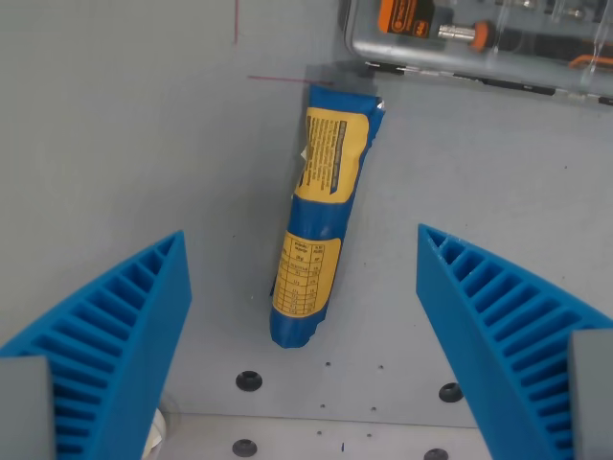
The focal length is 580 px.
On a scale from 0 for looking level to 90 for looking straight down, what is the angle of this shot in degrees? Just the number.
65

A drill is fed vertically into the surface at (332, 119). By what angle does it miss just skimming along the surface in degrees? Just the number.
64

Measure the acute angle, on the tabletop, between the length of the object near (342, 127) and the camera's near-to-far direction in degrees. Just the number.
14

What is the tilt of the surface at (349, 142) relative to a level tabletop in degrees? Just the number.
5

